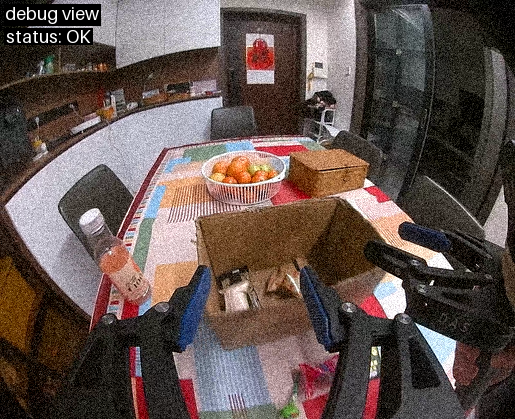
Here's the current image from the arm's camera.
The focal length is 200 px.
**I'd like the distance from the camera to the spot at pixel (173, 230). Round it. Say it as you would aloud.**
eighteen inches

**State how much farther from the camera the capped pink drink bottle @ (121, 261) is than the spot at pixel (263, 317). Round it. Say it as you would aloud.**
three inches

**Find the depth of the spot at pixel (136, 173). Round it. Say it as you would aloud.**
sixty-three inches

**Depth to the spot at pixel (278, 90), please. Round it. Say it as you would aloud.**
eighty inches

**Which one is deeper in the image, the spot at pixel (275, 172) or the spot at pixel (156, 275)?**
the spot at pixel (275, 172)

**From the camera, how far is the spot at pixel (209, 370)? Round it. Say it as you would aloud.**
nine inches

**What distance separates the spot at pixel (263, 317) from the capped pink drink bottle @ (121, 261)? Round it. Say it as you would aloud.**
nine inches

